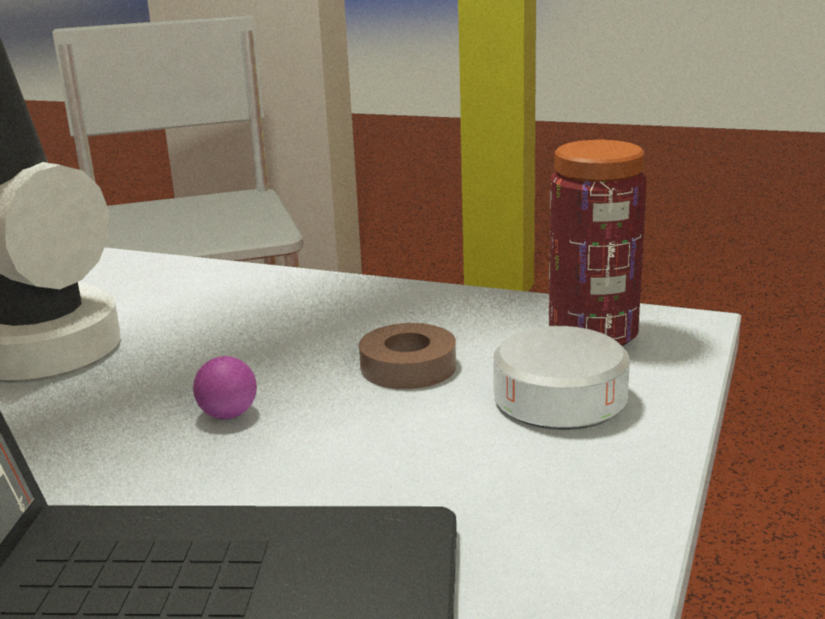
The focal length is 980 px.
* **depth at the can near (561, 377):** 0.583 m
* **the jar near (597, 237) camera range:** 0.657 m
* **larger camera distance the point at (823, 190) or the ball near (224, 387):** The point at (823, 190)
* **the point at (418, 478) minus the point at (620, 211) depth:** -0.099 m
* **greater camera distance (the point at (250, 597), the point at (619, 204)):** The point at (619, 204)
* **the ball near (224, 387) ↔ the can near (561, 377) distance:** 0.205 m
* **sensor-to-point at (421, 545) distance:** 0.475 m
